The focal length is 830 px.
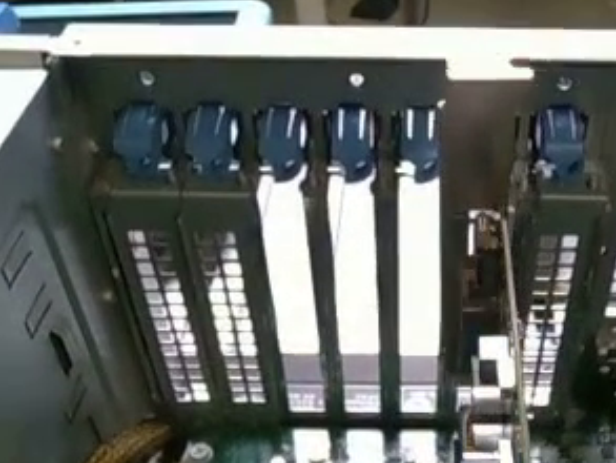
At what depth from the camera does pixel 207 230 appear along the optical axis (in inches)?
9.90

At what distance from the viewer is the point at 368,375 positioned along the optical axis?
29.5 centimetres

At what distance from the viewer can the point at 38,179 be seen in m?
0.221

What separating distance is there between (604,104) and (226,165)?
0.109 metres

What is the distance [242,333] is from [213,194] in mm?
60

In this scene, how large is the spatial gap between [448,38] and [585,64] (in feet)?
0.121

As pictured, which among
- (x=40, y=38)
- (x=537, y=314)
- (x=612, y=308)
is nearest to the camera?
(x=40, y=38)

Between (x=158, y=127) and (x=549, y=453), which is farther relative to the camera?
(x=549, y=453)

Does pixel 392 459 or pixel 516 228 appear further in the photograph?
pixel 392 459

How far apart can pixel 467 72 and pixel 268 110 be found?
6.1 centimetres

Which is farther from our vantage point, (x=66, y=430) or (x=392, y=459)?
(x=392, y=459)

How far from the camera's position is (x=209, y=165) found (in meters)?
0.241

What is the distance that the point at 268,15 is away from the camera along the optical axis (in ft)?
1.739

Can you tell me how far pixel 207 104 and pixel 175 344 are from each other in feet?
0.290

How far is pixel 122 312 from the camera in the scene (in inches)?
10.93

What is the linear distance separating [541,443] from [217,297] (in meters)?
0.129

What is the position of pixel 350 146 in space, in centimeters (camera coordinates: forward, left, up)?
(23.6, -1.2, 2.4)

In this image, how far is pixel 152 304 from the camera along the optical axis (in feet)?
0.902

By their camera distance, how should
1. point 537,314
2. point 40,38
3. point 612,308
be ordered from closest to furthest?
1. point 40,38
2. point 537,314
3. point 612,308

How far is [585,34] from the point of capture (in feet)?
0.704

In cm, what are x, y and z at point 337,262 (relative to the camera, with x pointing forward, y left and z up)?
(26.2, -1.0, -1.0)

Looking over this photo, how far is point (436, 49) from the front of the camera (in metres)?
0.215

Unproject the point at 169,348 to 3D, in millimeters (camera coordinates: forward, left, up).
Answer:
(289, 46, -39)
